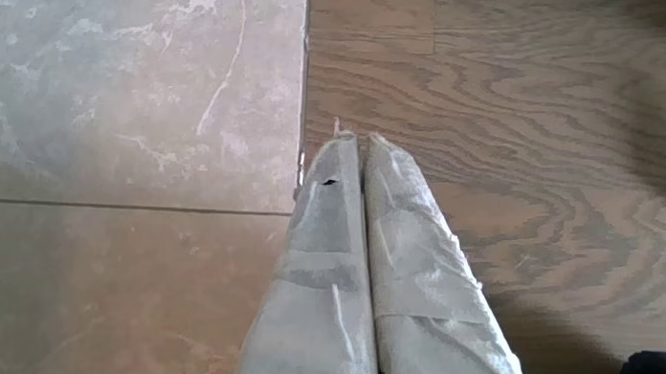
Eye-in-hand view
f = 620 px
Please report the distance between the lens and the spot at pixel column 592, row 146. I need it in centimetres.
63.6
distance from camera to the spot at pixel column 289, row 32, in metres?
0.627
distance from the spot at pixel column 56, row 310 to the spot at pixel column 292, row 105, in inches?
11.8
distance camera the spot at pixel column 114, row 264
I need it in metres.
0.589
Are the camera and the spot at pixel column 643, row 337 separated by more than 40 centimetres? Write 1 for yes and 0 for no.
1
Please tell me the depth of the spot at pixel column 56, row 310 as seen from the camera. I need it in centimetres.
58.1
